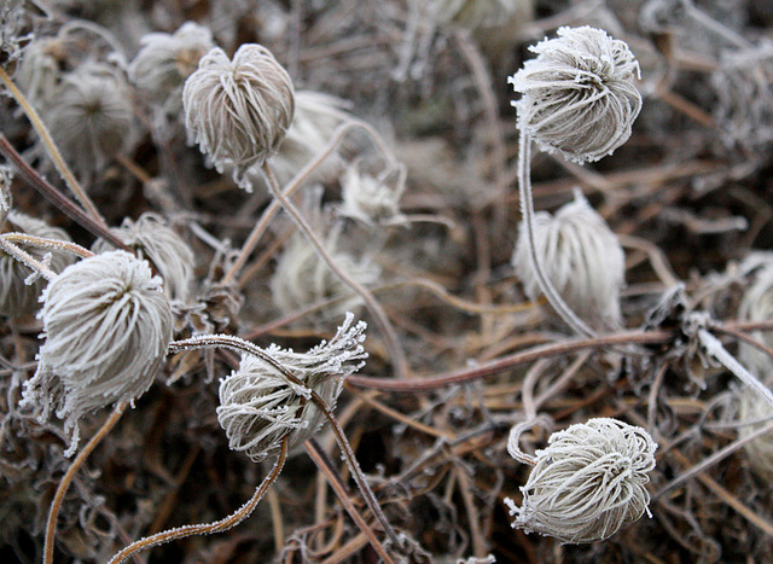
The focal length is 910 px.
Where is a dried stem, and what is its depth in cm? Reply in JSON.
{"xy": [347, 279], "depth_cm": 26.0}
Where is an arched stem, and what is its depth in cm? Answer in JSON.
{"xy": [314, 397], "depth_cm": 20.9}
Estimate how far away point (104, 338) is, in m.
0.186
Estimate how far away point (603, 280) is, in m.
0.272
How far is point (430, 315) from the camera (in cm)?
36.4
